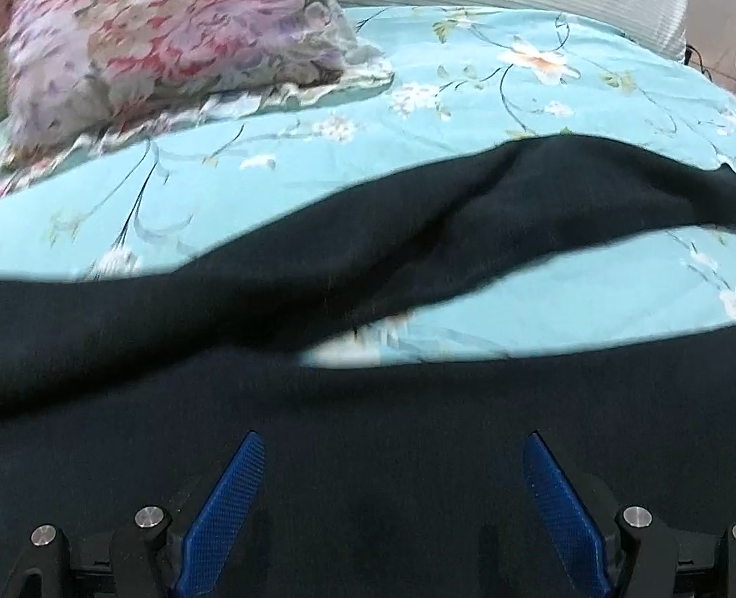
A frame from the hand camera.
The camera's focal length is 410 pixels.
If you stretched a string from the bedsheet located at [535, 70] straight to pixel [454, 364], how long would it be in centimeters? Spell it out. Forty-one centimetres.
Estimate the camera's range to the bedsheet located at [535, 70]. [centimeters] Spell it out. Forty centimetres.
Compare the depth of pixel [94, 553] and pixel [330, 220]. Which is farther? Pixel [330, 220].
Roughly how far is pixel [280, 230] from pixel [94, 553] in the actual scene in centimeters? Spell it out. Seventeen centimetres.
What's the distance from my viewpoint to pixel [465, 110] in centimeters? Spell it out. Thirty-four centimetres.
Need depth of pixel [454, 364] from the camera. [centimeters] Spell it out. Seventeen centimetres.
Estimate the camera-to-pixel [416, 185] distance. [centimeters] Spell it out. Twenty-three centimetres.
